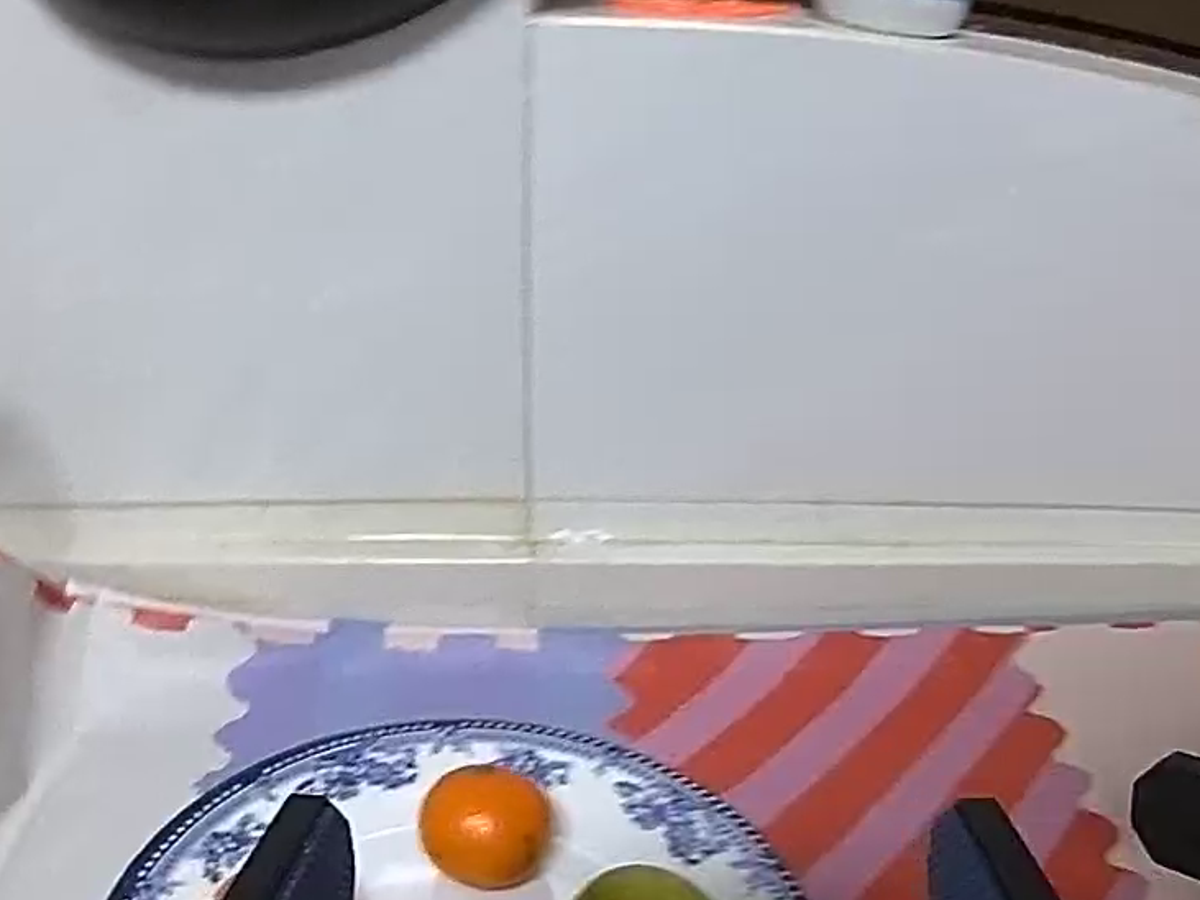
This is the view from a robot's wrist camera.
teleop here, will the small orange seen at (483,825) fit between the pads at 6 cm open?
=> Yes
